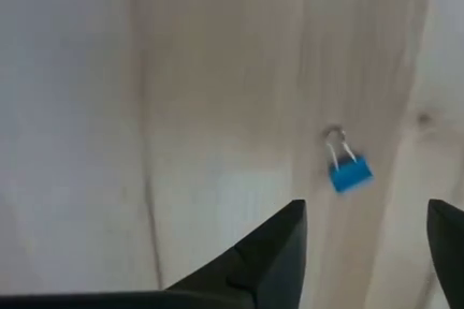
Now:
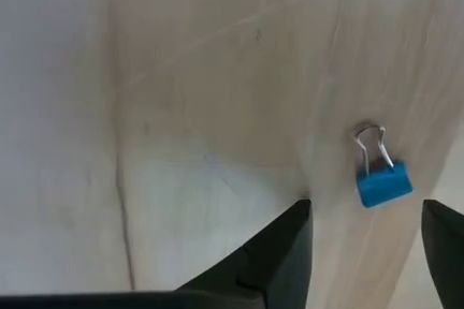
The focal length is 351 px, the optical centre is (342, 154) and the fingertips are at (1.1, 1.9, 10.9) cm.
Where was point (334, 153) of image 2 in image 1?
[310, 153]
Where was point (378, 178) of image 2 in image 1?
[345, 170]
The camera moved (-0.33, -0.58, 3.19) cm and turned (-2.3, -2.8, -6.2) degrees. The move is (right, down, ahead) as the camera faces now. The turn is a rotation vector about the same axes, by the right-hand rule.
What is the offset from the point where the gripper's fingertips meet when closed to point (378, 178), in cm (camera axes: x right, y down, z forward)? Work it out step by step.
Match in image 1: (345, 170)
Lens distortion: small
With the camera's turn undone = (345, 170) rotated by (2.3, 2.8, 6.2) degrees = (361, 157)
Parallax in y = 157 - 178 = -21 px
Pixels from centre = 157 - 154 = 3 px
Depth = (focal length * move down - pixels from centre * move ahead) / parallax = (351 * (-0.58) - 3 * 3.19) / (-21) = (-203.58 - 9.57) / (-21) = -213.15 / (-21) = 10.2 cm
Right of the camera = (x - centre x) * depth / focal length = (378 - 342) * 10.2 / 351 = 1.0 cm
Down from the camera = (y - centre y) * depth / focal length = (178 - 154) * 10.2 / 351 = 0.7 cm
Offset = (right, down, depth) - fingertips = (1.0, 0.7, 10.2) - (1.1, 1.9, 10.9) = (-0.1, -1.2, -0.7) cm
Is that point where the fingertips would close? maybe
